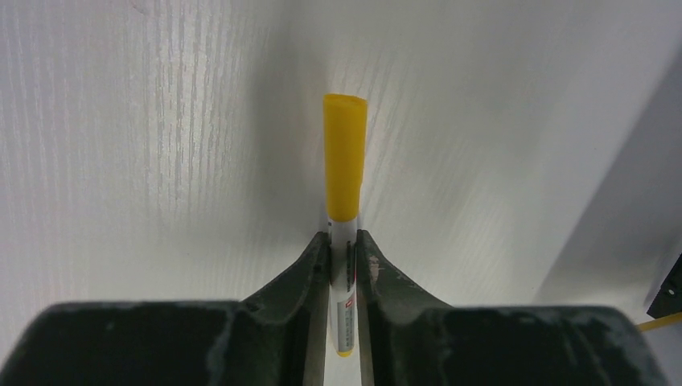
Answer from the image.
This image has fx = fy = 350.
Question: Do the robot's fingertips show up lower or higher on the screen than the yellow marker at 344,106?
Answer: Lower.

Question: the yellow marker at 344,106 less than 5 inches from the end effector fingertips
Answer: Yes.

